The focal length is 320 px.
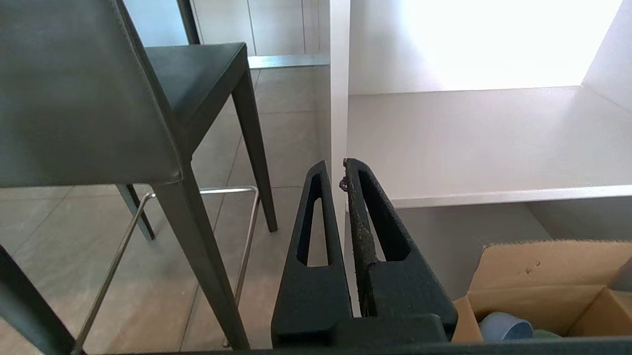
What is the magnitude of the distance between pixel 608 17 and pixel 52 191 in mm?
1731

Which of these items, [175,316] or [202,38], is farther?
[202,38]

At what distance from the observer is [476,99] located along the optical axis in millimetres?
645

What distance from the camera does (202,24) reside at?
1845 millimetres

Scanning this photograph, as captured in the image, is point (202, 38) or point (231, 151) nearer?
point (231, 151)

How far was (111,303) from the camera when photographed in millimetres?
833

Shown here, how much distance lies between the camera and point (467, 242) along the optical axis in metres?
0.782

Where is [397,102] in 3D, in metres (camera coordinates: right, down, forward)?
(0.161, -0.157, 0.649)

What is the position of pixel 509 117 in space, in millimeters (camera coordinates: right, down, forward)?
(348, -113, 579)

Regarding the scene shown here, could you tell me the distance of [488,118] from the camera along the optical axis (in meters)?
0.579

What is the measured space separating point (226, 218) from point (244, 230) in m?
0.092

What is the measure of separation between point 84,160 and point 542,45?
31.30 inches

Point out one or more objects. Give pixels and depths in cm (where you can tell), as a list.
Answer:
- cardboard box [542,276]: 54.7 cm
- chrome footrest [226,191]
- white shelf [473,143]: 51.6 cm

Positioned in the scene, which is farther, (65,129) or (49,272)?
(49,272)

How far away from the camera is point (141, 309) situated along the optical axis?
2.684 feet

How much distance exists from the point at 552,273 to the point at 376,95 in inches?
18.05

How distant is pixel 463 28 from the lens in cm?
60.7

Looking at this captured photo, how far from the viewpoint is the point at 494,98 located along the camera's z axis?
0.641 m
